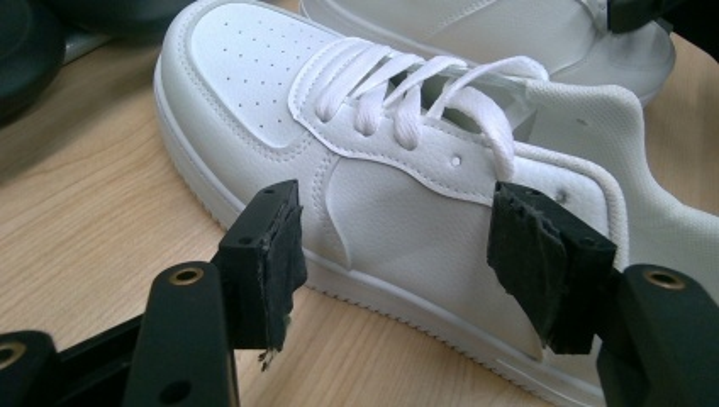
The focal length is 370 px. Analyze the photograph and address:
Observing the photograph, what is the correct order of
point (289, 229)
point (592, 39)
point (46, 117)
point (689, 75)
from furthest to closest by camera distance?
1. point (689, 75)
2. point (592, 39)
3. point (46, 117)
4. point (289, 229)

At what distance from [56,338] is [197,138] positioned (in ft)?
0.299

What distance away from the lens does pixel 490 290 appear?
0.415ft

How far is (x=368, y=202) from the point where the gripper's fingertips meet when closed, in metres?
0.022

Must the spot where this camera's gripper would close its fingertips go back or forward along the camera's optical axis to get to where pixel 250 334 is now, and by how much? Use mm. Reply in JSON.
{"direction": "back", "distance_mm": 37}

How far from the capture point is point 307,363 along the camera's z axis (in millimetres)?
155

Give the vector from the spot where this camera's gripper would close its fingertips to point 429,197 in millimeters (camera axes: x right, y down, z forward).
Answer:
(13, -4, 11)

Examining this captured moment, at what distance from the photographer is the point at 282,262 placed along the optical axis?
8.1cm

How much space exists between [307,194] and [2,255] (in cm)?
12.4

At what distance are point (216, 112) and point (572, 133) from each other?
13.5cm

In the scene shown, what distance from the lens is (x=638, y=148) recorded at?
134 millimetres

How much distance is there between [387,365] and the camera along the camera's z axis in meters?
0.163

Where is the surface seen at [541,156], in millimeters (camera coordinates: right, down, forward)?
(53, -14, 107)

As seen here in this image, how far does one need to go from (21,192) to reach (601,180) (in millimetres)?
219

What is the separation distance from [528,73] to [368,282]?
99 millimetres

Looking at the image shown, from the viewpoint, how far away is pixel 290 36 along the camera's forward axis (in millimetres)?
158

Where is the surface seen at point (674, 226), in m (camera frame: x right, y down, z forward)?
(0.132, 0.010, 0.153)

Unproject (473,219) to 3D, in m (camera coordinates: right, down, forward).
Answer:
(0.037, 0.005, 0.118)

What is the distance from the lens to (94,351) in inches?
2.43

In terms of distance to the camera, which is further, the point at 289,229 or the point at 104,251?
the point at 104,251

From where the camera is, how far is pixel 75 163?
169 millimetres

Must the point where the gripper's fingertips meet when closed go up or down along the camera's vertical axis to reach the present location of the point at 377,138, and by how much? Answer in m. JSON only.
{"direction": "up", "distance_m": 0.024}

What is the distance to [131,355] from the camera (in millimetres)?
64

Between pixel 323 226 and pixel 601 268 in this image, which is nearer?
pixel 601 268

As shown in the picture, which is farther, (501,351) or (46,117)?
(46,117)

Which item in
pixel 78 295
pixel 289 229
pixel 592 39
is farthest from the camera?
pixel 592 39

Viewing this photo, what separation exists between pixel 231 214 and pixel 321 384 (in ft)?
0.264
